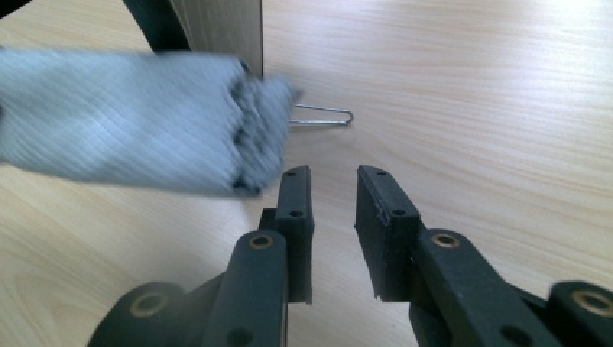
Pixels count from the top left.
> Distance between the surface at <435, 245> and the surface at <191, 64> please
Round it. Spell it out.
Nine centimetres.
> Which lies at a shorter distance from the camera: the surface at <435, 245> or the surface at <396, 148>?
The surface at <435, 245>.
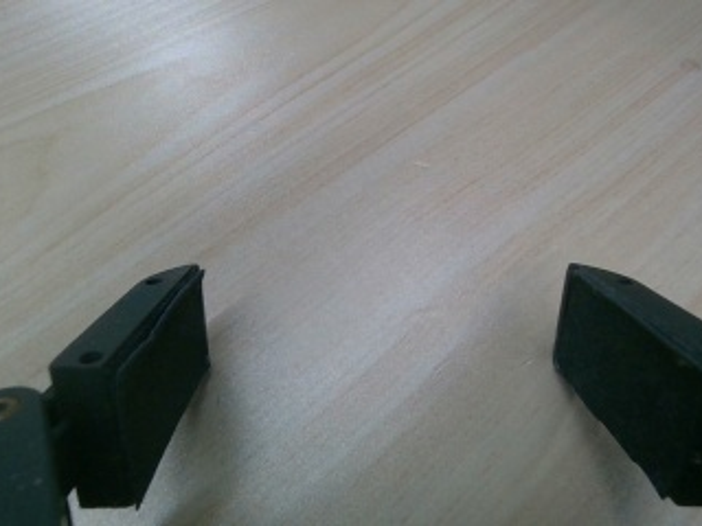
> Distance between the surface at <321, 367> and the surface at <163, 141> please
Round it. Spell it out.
Eight centimetres.
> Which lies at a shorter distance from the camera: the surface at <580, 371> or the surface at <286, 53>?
The surface at <580, 371>.
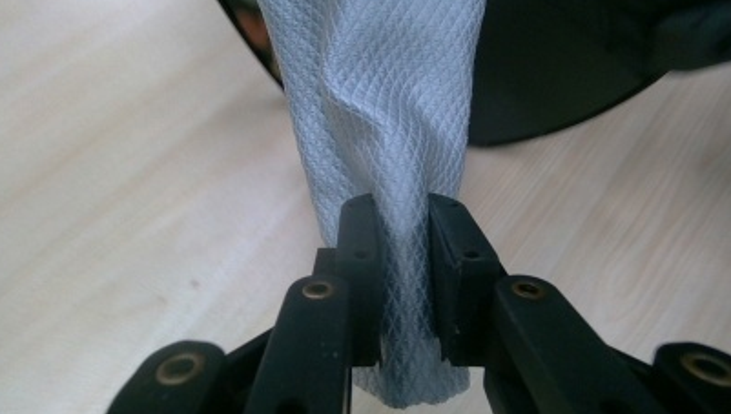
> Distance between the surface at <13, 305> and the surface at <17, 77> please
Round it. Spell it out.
Eleven centimetres.
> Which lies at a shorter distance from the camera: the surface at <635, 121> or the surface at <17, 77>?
The surface at <17, 77>.
